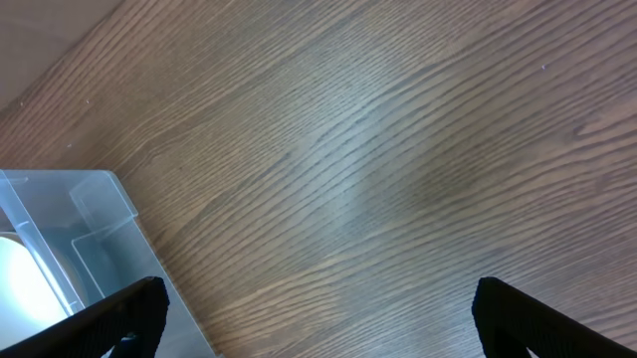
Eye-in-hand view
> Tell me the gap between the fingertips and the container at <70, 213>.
14.7 inches
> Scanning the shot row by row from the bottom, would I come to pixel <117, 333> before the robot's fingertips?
yes
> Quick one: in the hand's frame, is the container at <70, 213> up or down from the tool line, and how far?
4.4 inches down
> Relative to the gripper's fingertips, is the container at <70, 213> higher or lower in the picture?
higher
